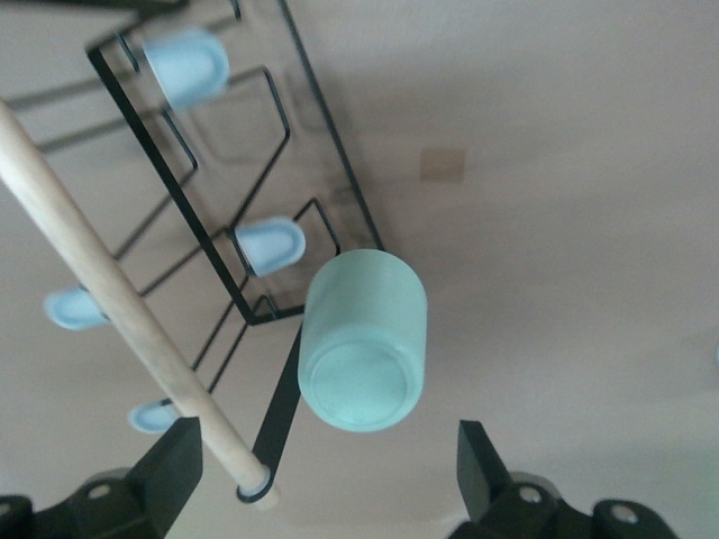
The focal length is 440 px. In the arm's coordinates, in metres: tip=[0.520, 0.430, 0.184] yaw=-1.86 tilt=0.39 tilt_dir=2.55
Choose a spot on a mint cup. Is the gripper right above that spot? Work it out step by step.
Mint cup: at (364, 340)
Going straight down, the gripper lands at: (346, 366)
Offset right in the image ≈ 0.008 m
Offset up in the image ≈ 0.013 m
Image right, in the arm's axes = (cos(yaw), sin(yaw)) = (cos(-1.86), sin(-1.86)) = (-0.285, -0.958)
Image up, in the arm's axes = (-sin(yaw), cos(yaw)) = (0.958, -0.285)
Move = offset right · image right + offset up · image up = 0.008 · (-0.285, -0.958) + 0.013 · (0.958, -0.285) = (0.010, -0.011) m
Goal = tip + move = (0.520, 0.430) + (0.010, -0.011) = (0.530, 0.419) m
Distance to move = √(0.010² + (-0.011)²) = 0.015 m
Lined up (within 0.02 m)? 0.015 < 0.02, so yes
